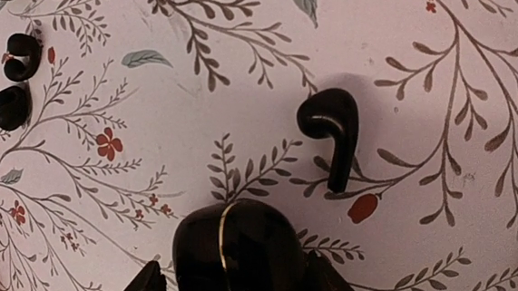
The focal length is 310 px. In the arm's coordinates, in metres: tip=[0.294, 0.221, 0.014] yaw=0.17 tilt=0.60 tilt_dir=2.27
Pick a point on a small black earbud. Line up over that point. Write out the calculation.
Small black earbud: pixel (24, 45)
Where the gripper would land: (235, 274)
Offset right in the image: about -0.115 m
Offset up in the image: about 0.095 m
Image right, in the arm's axes = (cos(yaw), sin(yaw)) = (cos(0.17), sin(0.17)) = (0.986, 0.169)
Image up, in the arm's axes = (-sin(yaw), cos(yaw)) = (-0.169, 0.986)
Move = offset right * image right + offset up * image up = -0.115 * (0.986, 0.169) + 0.095 * (-0.169, 0.986) = (-0.129, 0.074) m
Target = tip + move = (0.294, 0.221) + (-0.129, 0.074) = (0.165, 0.295) m
Length of the move = sqrt((-0.129)^2 + 0.074^2) = 0.149 m
Lined up before moving (within 0.02 m)? 0.149 >= 0.02, so no
